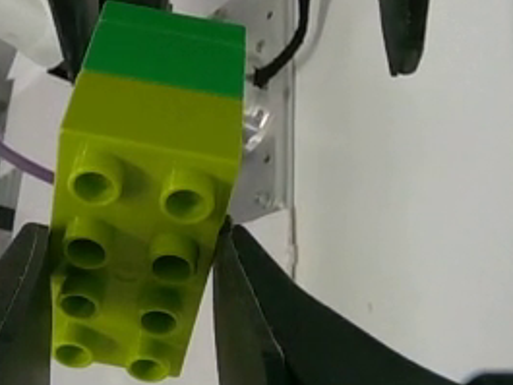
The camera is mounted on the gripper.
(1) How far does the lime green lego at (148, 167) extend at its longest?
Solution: 7.3 cm
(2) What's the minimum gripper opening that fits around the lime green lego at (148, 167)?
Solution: 3.1 cm
